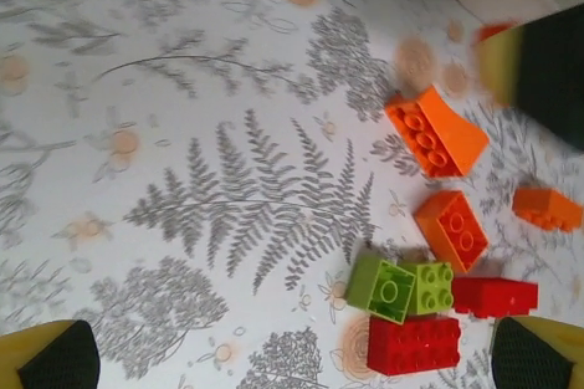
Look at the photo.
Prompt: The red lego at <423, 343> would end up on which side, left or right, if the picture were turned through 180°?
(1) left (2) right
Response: 1

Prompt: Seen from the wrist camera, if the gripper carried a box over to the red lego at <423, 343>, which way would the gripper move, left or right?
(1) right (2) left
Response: 1

